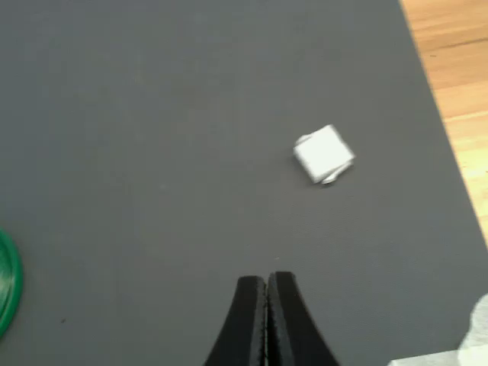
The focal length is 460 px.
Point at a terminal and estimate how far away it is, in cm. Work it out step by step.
Pixel: (324, 153)
Opposite edges: (308, 134), (339, 175)
Size in the image = sqrt((339 - 308)**2 + (175 - 134)**2) = 51 px
Physical size ~ 2.9 cm
Depth = focal length * physical size / size in the image = 460 * 2.9 / 51 = 26.2 cm
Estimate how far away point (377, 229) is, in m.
0.250
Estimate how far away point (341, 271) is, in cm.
24.4
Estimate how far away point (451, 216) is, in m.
0.248
